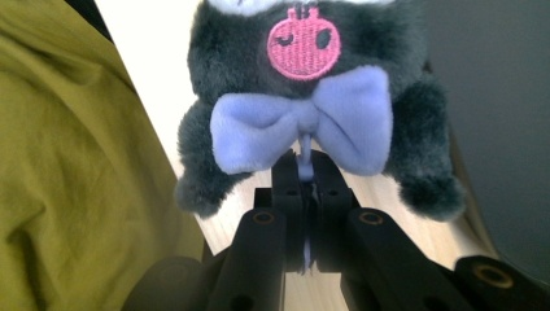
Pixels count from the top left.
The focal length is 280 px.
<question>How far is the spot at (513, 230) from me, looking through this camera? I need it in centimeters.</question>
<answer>13.8 cm</answer>
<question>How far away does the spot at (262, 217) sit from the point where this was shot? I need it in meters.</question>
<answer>0.073 m</answer>
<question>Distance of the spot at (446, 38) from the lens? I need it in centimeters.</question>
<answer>12.4 cm</answer>
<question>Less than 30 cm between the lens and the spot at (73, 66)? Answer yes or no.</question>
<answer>yes</answer>
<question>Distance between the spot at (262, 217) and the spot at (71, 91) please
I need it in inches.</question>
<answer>8.1 in</answer>
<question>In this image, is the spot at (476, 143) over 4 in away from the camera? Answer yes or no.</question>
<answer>yes</answer>
